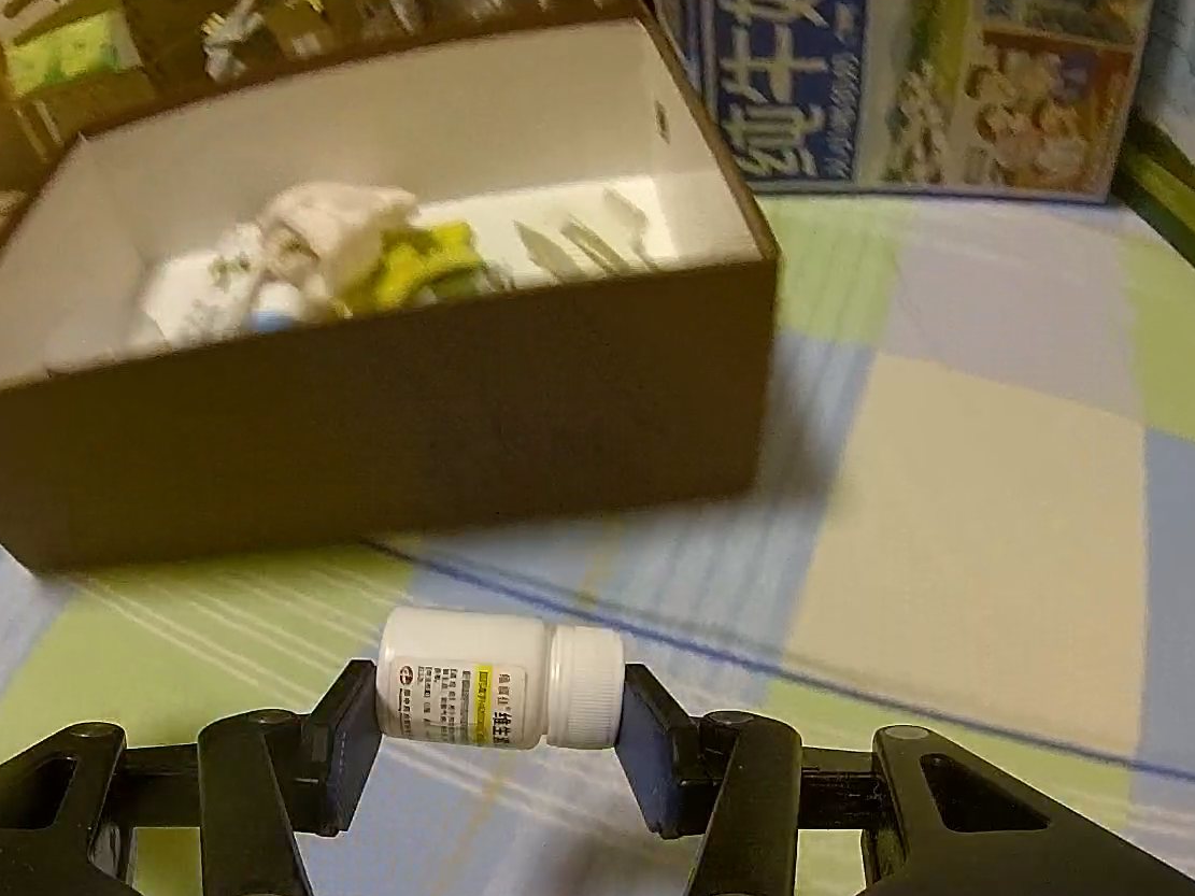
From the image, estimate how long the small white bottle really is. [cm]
4.1 centimeters
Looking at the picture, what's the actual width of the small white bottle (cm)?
2.3 centimeters
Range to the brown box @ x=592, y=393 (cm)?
26.0 centimeters
